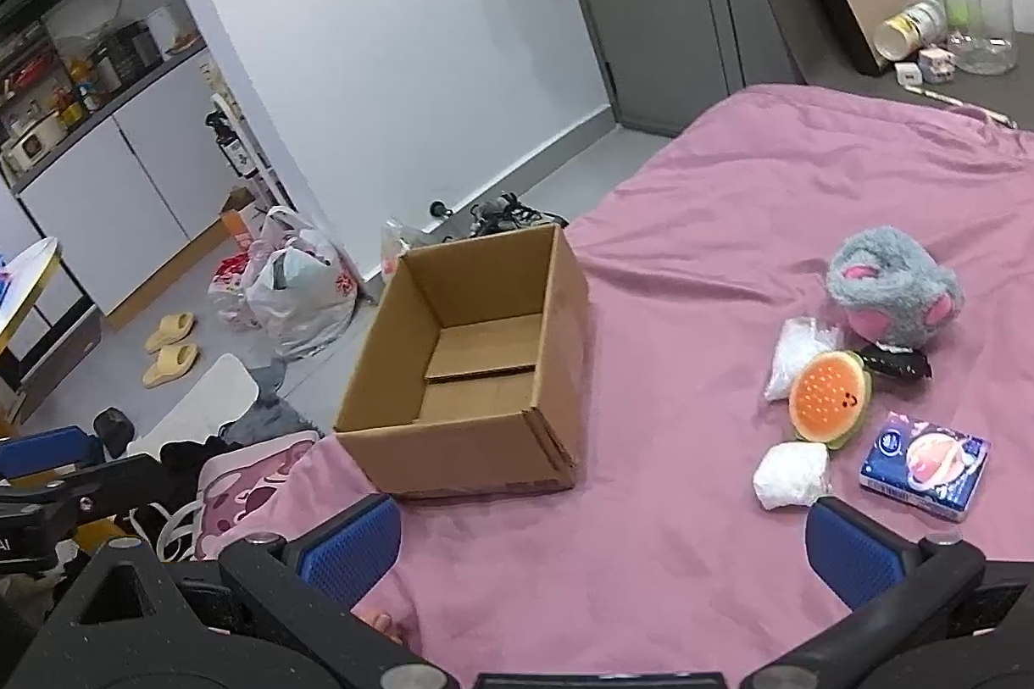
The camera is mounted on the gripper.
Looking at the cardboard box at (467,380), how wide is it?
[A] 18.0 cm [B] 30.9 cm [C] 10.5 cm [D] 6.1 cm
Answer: [A] 18.0 cm
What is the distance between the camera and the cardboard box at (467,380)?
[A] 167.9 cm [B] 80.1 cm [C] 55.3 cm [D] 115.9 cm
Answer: [C] 55.3 cm
